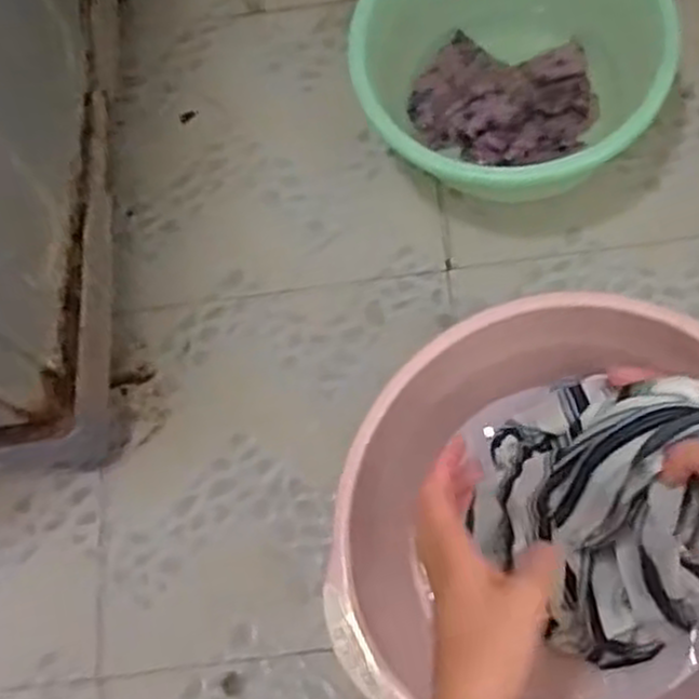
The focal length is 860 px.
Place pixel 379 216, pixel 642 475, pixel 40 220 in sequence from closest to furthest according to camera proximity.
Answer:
pixel 642 475
pixel 40 220
pixel 379 216

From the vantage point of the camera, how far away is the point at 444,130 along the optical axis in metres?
0.776

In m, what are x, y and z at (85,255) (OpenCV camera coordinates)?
(-0.203, -0.074, 0.726)

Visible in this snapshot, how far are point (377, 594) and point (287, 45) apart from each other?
557mm

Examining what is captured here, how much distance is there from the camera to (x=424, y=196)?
2.561 feet

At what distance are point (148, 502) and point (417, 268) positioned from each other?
0.980 feet

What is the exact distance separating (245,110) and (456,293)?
0.272m

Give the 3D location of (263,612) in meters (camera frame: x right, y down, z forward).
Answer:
(-0.064, 0.207, 0.691)

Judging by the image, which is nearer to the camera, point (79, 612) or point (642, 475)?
point (642, 475)

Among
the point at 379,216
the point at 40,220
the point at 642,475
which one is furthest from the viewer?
the point at 379,216

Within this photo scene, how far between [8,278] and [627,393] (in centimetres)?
42.3

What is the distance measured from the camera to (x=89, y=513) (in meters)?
0.746

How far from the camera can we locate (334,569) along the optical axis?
0.553 metres

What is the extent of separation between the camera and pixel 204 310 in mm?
784

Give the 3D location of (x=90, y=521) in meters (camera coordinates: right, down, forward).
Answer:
(-0.207, 0.142, 0.743)

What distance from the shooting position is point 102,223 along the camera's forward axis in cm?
75.6

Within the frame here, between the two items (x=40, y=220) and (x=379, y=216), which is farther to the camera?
(x=379, y=216)

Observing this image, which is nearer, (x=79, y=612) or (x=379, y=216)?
(x=79, y=612)

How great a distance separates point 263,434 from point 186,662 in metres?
0.186

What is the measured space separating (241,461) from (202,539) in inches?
2.71

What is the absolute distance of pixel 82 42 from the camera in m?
0.774

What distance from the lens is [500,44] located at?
794 mm

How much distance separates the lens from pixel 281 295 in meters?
0.779
